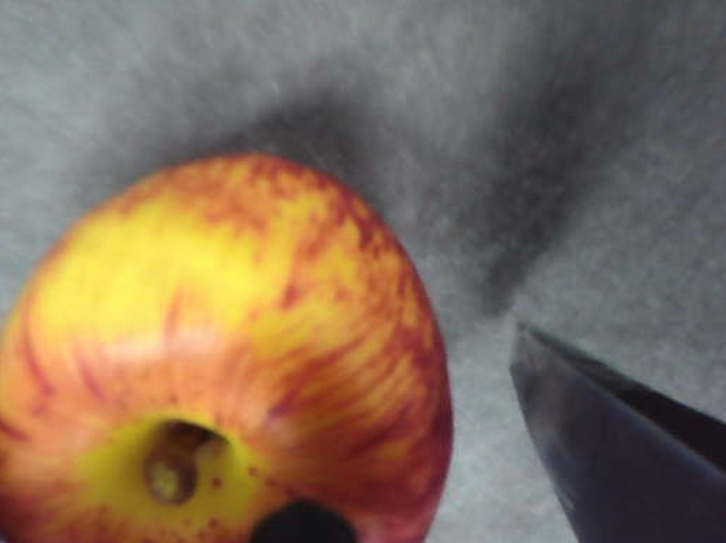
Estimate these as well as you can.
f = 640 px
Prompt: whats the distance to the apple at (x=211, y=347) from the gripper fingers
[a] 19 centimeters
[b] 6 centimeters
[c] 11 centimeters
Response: b

